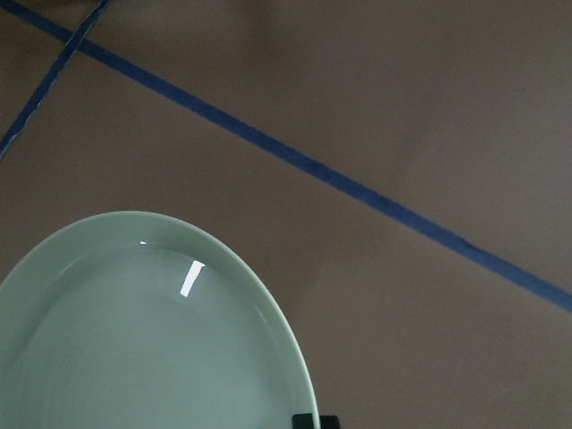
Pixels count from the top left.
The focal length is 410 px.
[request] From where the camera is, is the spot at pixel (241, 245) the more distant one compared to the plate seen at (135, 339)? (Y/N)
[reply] Y
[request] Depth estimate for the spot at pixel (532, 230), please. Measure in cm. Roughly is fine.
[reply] 25
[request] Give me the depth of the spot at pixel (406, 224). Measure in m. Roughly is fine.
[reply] 0.26
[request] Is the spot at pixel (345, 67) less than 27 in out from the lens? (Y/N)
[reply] Y
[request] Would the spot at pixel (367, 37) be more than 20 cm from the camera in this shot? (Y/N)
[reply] Y
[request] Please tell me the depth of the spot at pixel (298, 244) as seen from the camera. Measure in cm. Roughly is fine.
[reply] 26
